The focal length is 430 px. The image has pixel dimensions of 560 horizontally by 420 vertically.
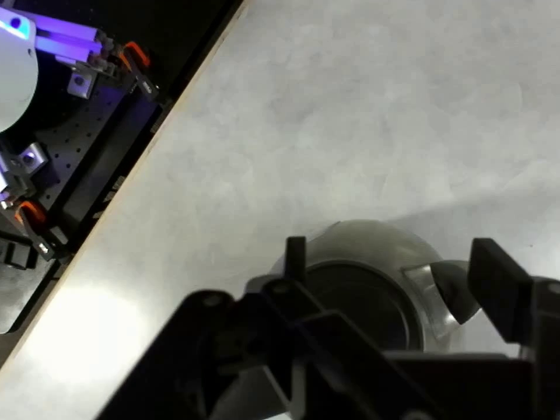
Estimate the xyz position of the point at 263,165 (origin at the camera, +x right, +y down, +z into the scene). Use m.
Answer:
(-0.018, -0.050, 0.491)

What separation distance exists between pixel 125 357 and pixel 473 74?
502mm

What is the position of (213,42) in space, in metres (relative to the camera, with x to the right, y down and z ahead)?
(-0.088, -0.222, 0.579)

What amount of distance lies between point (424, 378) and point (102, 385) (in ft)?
1.732

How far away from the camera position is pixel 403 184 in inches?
17.31

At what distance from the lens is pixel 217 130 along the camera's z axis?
1.688 feet

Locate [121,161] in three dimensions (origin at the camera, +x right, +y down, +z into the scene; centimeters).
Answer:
(-21.1, -6.4, 59.1)

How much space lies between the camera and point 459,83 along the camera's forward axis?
43.3 cm

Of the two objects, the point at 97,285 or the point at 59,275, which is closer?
the point at 97,285

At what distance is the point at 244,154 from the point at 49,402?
1.269 ft

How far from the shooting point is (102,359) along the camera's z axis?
1.736ft

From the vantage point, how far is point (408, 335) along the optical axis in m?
0.180

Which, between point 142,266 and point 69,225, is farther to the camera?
point 69,225

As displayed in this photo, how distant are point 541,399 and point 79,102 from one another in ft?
2.124

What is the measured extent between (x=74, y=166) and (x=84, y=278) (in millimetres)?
155

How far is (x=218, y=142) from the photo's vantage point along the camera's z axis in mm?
512

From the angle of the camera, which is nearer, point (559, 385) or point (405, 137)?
point (559, 385)

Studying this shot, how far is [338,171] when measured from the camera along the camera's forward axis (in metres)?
0.462

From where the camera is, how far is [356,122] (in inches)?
18.21

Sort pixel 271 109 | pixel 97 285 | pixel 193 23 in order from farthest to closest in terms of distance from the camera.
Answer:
pixel 193 23, pixel 97 285, pixel 271 109

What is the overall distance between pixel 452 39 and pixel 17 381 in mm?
660

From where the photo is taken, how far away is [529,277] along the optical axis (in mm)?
126

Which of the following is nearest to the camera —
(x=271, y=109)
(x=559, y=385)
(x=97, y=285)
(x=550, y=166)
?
(x=559, y=385)
